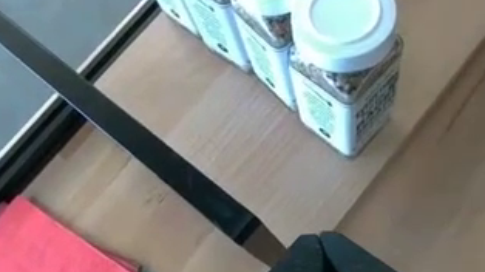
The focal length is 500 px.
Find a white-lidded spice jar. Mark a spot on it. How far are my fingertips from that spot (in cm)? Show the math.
Where the fingertips would meet: pixel (313, 256), depth ≈ 11.0 cm
White-lidded spice jar: pixel (348, 47), depth ≈ 20.5 cm
Forward = object depth - fingertip depth = 20.5 - 11.0 = 9.5 cm
Right of the fingertips ≈ 2.3 cm
Down from the fingertips ≈ -6.9 cm
Distance = √(forward² + right² + down²) = √(9.5² + 2.3² + (-6.9)²) = 12.0 cm
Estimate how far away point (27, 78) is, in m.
1.442
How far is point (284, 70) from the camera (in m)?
0.265
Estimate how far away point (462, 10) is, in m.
0.322
